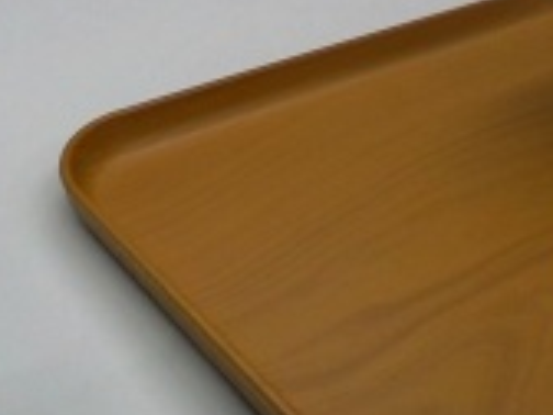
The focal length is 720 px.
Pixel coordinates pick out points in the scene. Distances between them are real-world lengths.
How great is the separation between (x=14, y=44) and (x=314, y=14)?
0.470 ft

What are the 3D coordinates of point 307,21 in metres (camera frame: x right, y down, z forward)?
(0.013, -0.088, 0.344)

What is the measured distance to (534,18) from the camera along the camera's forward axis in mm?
355

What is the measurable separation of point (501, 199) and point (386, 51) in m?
0.096

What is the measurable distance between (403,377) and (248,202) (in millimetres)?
74

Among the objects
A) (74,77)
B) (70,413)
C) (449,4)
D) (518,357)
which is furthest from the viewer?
(449,4)

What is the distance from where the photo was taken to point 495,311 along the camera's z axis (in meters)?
0.187

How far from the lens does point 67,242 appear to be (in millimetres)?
197

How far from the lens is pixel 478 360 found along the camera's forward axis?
173 millimetres

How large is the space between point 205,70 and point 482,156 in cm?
11.3

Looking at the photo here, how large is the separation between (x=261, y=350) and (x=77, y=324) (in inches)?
1.79

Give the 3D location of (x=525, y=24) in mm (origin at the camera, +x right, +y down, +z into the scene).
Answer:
(112, -84, 347)

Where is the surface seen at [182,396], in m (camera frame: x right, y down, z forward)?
(-0.021, 0.042, 0.157)

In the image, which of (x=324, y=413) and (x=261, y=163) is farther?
(x=261, y=163)

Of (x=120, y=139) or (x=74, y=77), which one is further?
(x=74, y=77)

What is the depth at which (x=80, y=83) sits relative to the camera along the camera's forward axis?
276 mm

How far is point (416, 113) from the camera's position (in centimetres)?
26.9

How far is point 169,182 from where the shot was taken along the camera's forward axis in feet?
0.726

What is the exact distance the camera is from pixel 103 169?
22.1 centimetres

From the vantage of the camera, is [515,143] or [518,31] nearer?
[515,143]

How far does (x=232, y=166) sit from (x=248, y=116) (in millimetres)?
32

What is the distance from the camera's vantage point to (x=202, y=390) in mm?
159

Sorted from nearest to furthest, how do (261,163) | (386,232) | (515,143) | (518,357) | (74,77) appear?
(518,357)
(386,232)
(261,163)
(515,143)
(74,77)
